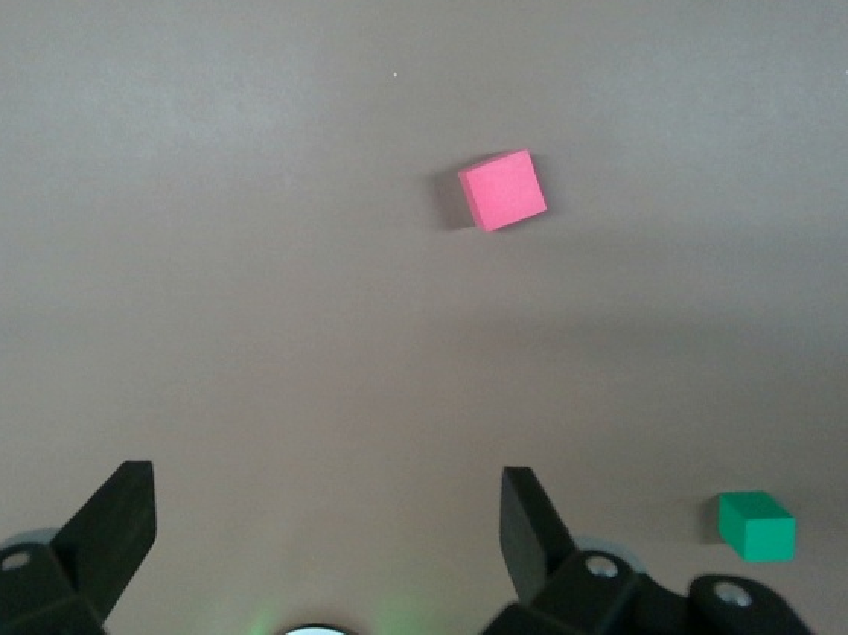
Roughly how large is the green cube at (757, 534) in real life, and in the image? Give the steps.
Physical size ≈ 7.0 cm
Edges: (757, 492), (757, 561)
Apparent size = 561 - 492 = 69 px
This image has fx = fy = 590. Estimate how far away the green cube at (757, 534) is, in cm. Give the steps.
Depth = focal length * physical size / apparent size = 590 * 7.0 / 69 = 59.9 cm
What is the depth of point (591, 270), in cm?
60.7
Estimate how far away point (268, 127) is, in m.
0.593
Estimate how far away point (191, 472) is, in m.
0.670
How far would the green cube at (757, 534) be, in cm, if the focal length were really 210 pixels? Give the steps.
Depth = focal length * physical size / apparent size = 210 * 7.0 / 69 = 21.3 cm
